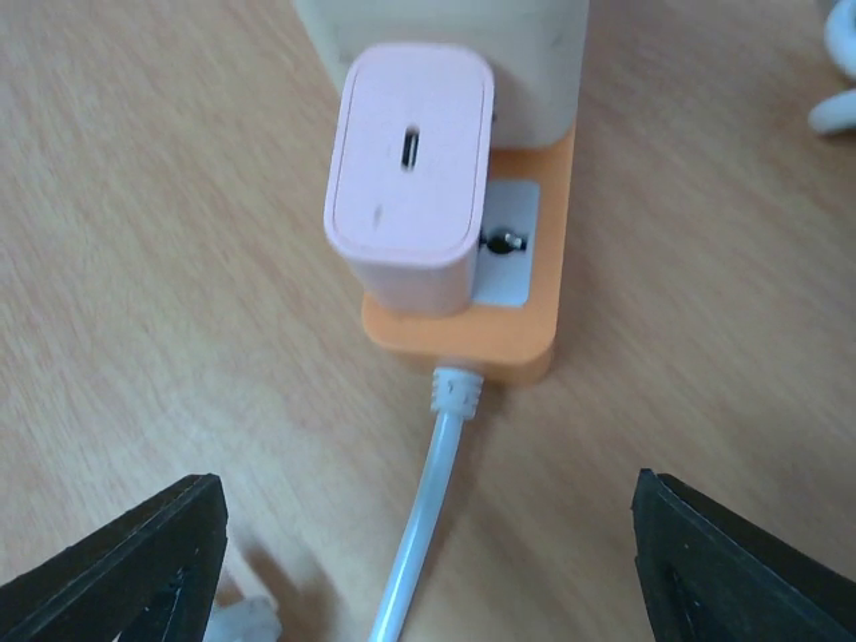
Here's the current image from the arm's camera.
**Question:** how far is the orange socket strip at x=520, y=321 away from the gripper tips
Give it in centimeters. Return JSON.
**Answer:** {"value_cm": 4.7}

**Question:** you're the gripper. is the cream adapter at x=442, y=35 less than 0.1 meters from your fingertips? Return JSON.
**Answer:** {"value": true}

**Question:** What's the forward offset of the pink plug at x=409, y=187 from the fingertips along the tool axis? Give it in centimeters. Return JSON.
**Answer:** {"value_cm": 2.0}

